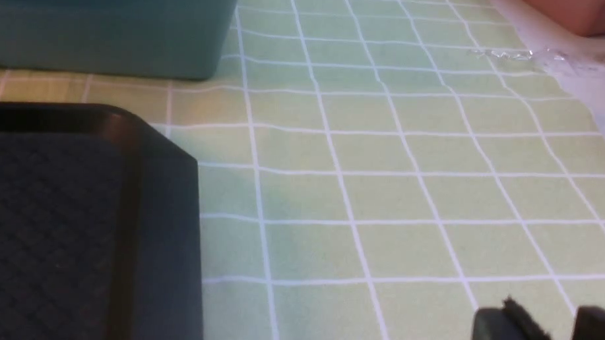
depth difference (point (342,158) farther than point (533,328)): 230 mm
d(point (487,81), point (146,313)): 285 mm
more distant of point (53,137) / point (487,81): point (487,81)
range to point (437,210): 301 mm
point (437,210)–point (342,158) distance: 60 mm
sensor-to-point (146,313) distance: 209 mm
